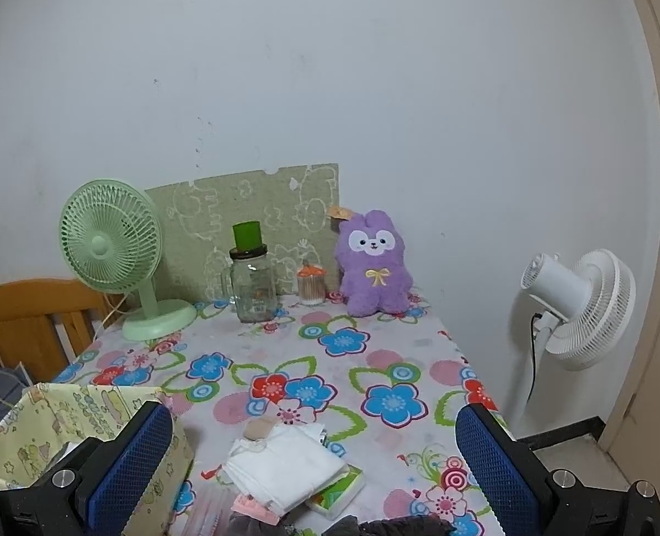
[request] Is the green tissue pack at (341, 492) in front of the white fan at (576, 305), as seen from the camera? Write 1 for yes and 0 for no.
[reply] 1
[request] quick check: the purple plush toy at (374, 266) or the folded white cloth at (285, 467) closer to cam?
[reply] folded white cloth
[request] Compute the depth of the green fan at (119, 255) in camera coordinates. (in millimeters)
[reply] 507
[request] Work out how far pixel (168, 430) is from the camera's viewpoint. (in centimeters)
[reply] 9.6
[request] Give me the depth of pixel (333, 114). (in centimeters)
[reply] 67.4
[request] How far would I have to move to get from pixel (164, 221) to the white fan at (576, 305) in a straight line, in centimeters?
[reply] 94.5
